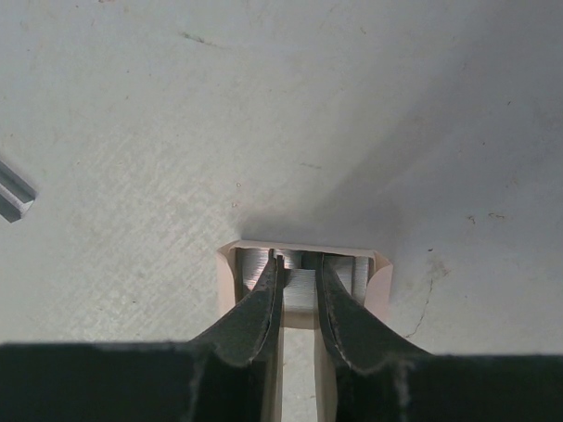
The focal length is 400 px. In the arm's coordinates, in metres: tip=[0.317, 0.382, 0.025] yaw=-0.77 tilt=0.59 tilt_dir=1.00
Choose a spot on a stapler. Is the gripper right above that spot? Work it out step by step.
Stapler: pixel (379, 278)
Where the gripper would land: (304, 255)
Offset right in the image ~ 0.029 m
Offset up in the image ~ -0.004 m
Image right, in the arm's axes = (cos(yaw), sin(yaw)) = (cos(-0.77), sin(-0.77)) = (0.718, -0.696)
Image up, in the arm's axes = (-sin(yaw), cos(yaw)) = (0.696, 0.718)
Move = offset right * image right + offset up * image up = 0.029 * (0.718, -0.696) + (-0.004) * (0.696, 0.718) = (0.018, -0.023) m
Goal = tip + move = (0.317, 0.382) + (0.018, -0.023) = (0.335, 0.359) m
Length of the move = sqrt(0.018**2 + (-0.023)**2) = 0.029 m
Lined up (within 0.02 m)? 0.029 >= 0.02, so no
